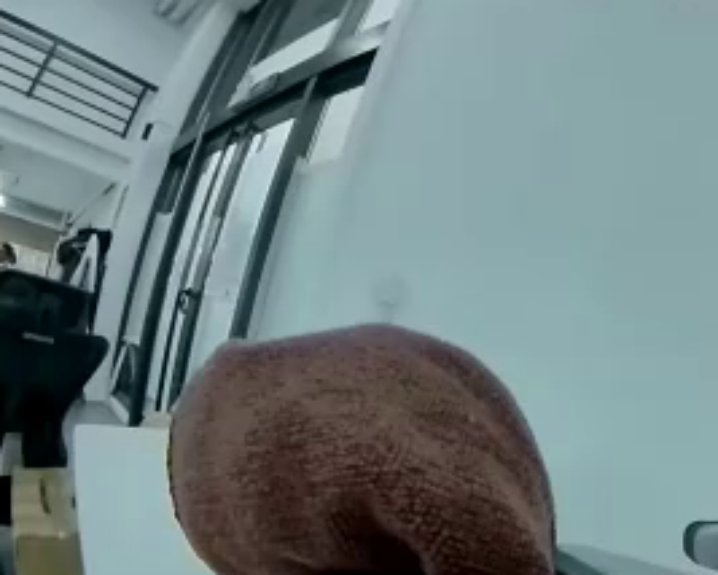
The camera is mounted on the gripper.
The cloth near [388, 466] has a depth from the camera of 8.1 cm.
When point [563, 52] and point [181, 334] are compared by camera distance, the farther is point [181, 334].
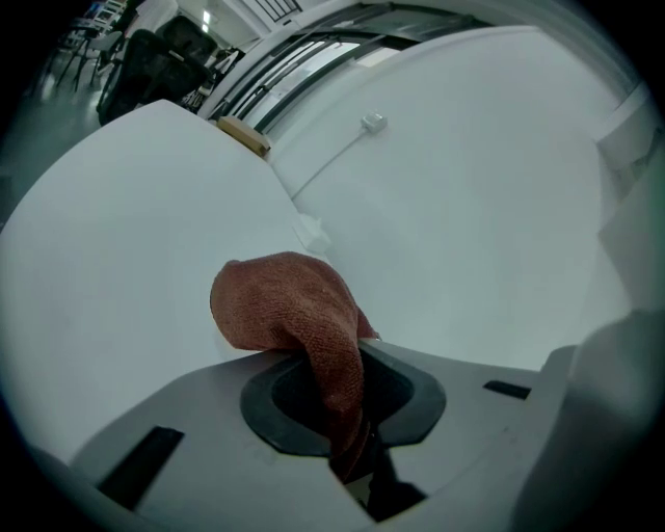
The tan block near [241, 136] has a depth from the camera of 59.6 cm.
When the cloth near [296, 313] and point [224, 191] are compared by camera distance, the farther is point [224, 191].
